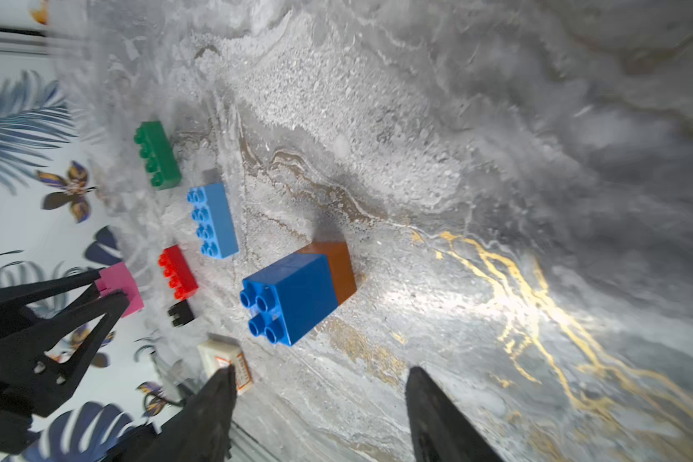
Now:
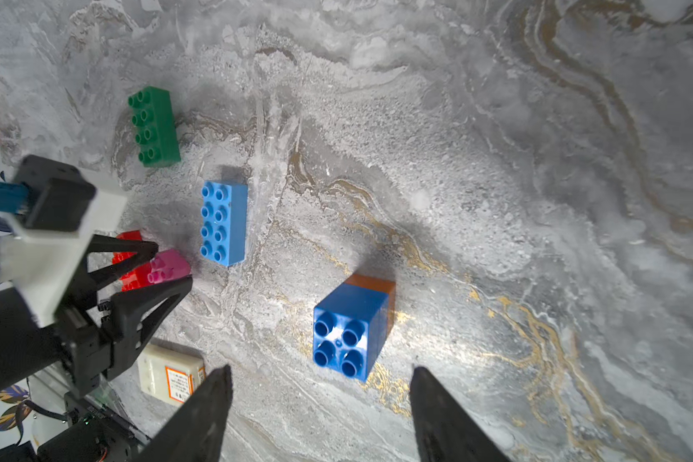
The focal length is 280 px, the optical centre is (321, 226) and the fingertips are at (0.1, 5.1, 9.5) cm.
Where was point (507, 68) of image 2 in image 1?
out of view
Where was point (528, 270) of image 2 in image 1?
[462, 192]
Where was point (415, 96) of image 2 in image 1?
[306, 37]
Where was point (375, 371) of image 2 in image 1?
[356, 340]
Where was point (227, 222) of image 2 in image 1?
[210, 220]
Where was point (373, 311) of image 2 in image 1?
[291, 274]
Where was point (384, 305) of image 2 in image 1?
[316, 268]
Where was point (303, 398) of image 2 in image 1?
[311, 374]
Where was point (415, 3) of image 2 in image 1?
out of view
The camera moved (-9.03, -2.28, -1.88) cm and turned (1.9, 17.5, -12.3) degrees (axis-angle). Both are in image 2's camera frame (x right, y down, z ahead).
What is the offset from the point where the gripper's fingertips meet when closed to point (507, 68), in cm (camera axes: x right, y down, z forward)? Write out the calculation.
In image 1: out of view, so can't triangulate
Estimated depth: about 14.6 cm
Right of the camera: about 9.7 cm
Down from the camera: about -7.7 cm
Offset = (right, down, depth) - fingertips = (9.7, -7.7, 14.6) - (0.1, 5.1, 9.5) = (9.6, -12.8, 5.1) cm
Between the fingers? no
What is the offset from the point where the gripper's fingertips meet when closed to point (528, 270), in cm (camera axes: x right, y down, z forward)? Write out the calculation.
In image 1: (462, 192)
Lens distortion: small
Without the rotation = (462, 192) rotated by (-1.9, -17.5, 12.3) degrees = (369, 223)
Shift in x = 369 - 528 = -159 px
Pixels from centre = 369 - 321 = 48 px
Depth = (focal length * move right - pixels from centre * move ahead) / shift = (280 * (-9.03) - 48 * (-1.88)) / (-159) = (-2528.4 - (-90.24)) / (-159) = -2438.16 / (-159) = 15.3 cm
Right of the camera = (x - centre x) * depth / focal length = (528 - 321) * 15.3 / 280 = 11.3 cm
Down from the camera = (y - centre y) * depth / focal length = (270 - 226) * 15.3 / 280 = 2.4 cm
Offset = (right, down, depth) - fingertips = (11.3, 2.4, 15.3) - (0.1, 5.1, 9.5) = (11.2, -2.7, 5.8) cm
Between the fingers? no
